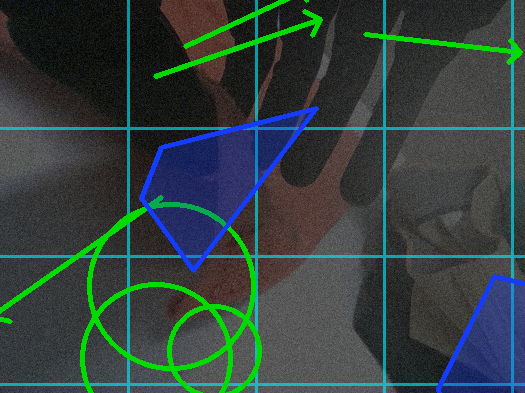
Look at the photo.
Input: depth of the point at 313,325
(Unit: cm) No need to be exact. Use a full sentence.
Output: The point at 313,325 is at a depth of 20 cm.
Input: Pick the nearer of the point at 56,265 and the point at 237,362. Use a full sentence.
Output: Comparing the point at 56,265 and the point at 237,362, the smaller distance from the camera belongs to the point at 56,265.
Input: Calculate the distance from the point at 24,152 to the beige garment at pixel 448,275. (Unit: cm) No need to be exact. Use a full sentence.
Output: The point at 24,152 and the beige garment at pixel 448,275 are 21 cm apart.
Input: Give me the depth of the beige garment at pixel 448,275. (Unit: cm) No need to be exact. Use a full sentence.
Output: Measured from the camera, the beige garment at pixel 448,275 is 18 cm away.
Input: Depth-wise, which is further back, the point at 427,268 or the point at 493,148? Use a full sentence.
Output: Of the point at 427,268 and the point at 493,148, the camera is farther from the point at 493,148.
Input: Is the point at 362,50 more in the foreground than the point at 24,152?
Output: yes
